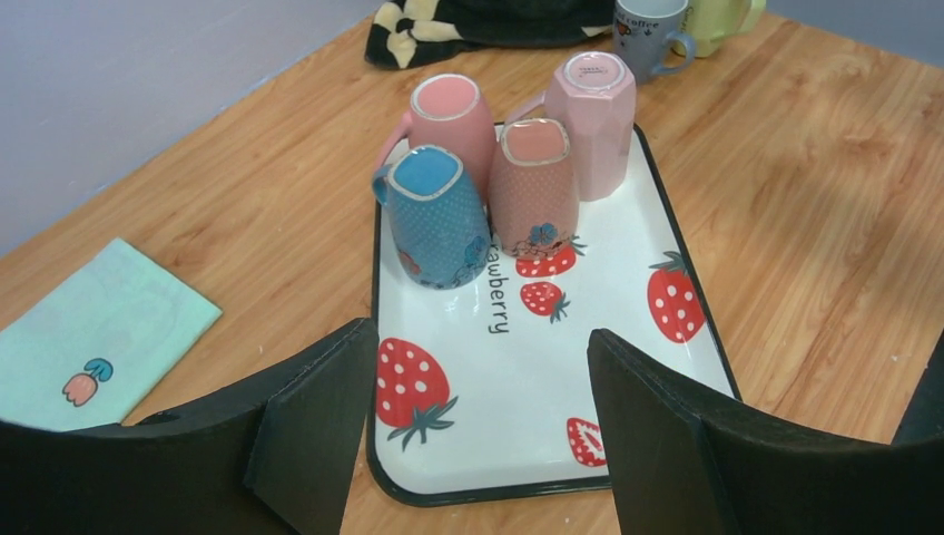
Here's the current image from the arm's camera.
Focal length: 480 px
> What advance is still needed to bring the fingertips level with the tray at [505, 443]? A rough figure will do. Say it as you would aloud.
Forty-seven millimetres
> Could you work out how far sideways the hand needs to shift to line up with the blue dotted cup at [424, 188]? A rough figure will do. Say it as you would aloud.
Forty-two millimetres left
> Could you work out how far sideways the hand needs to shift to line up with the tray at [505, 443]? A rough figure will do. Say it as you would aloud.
Eighteen millimetres right
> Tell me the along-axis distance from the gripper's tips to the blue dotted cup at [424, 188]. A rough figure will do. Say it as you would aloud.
One hundred eighty-two millimetres
